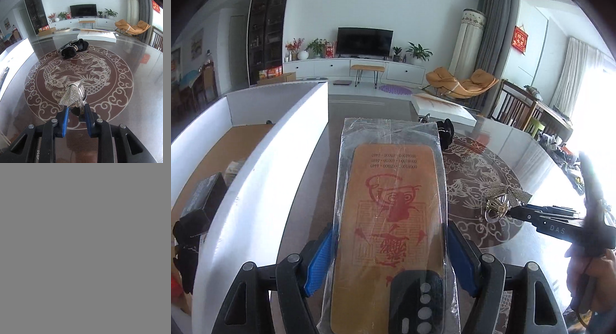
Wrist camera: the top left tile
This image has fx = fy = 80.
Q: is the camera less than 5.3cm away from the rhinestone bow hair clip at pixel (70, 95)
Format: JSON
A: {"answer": false}
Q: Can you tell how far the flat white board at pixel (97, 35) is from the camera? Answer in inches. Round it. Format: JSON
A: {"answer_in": 13}
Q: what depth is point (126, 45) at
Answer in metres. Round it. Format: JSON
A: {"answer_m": 0.31}
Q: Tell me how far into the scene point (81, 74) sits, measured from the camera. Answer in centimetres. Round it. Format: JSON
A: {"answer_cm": 21}
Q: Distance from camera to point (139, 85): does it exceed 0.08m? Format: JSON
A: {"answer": true}
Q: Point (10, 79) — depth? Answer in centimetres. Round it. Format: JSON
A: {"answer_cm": 24}
